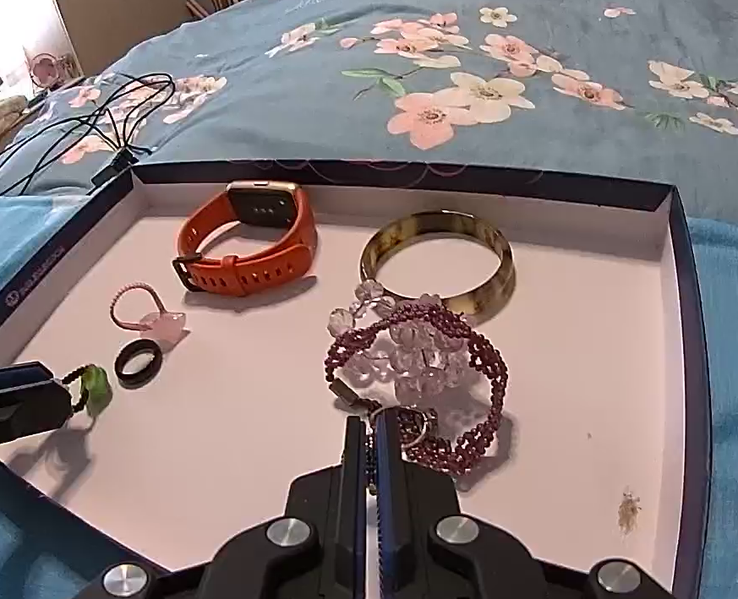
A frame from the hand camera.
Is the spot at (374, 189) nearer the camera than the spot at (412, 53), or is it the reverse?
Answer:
spot at (374, 189)
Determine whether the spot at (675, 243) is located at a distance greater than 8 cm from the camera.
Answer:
Yes
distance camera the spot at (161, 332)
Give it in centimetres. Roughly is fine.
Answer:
21
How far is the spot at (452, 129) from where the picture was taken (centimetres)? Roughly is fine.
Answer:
43
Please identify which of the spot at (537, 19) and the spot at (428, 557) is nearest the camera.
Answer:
spot at (428, 557)
